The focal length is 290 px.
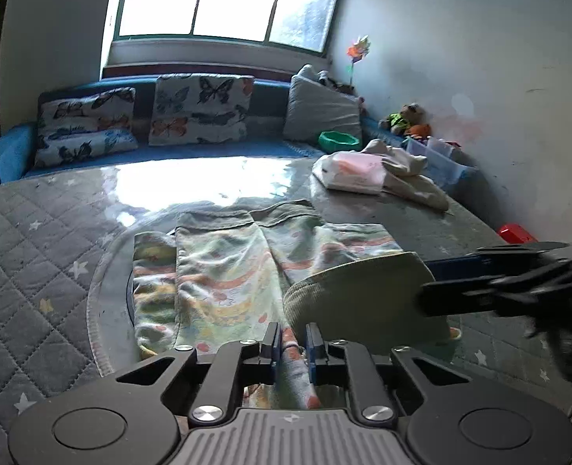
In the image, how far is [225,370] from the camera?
8.0 cm

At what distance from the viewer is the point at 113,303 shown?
0.778 feet

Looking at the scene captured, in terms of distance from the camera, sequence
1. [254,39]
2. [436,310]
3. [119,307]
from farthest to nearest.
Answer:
[254,39], [119,307], [436,310]

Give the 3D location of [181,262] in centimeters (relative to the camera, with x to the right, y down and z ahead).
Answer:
(-10.9, 3.0, 29.0)

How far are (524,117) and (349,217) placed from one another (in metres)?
1.633

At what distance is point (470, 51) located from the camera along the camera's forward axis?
138.7 centimetres

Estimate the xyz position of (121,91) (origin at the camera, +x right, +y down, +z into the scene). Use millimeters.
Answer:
(-954, -844, 1364)

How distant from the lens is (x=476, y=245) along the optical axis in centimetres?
49.1

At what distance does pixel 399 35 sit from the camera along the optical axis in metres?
1.874

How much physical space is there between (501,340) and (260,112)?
1.924 metres

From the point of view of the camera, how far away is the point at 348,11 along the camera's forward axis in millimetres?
2298

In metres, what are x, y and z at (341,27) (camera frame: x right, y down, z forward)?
(0.546, -2.130, 2.425)

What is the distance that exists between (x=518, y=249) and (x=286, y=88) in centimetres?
203.6

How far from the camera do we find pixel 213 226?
0.369 m

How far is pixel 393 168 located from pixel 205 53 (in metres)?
2.252

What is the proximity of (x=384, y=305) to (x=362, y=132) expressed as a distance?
2199mm

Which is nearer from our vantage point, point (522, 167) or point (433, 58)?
point (522, 167)

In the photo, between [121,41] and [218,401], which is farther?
[121,41]

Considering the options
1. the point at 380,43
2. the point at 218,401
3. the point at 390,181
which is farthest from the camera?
the point at 380,43

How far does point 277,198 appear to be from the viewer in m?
0.470

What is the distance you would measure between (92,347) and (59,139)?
5.156 feet

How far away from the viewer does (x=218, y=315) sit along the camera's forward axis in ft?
0.770

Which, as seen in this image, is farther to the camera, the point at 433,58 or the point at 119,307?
the point at 433,58
